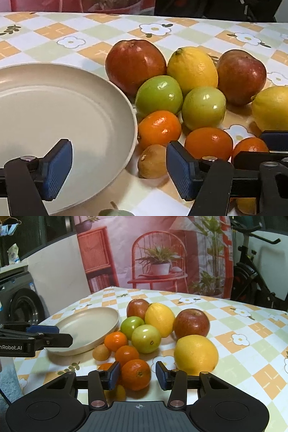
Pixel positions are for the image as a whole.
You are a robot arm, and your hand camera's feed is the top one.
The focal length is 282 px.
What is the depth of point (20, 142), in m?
0.24
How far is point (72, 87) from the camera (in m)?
0.31
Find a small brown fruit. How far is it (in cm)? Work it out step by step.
Location: (153, 162)
Edge pixels: (151, 145), (153, 179)
Size in pixels = sqrt((153 - 151)^2 + (179 - 145)^2) = 34 px
Actual size ≈ 2.8 cm
Depth = focal length * actual size / size in pixels = 282 * 2.8 / 34 = 23.2 cm
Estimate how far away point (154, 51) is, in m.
0.31
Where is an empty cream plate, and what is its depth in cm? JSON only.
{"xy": [10, 112], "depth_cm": 27.4}
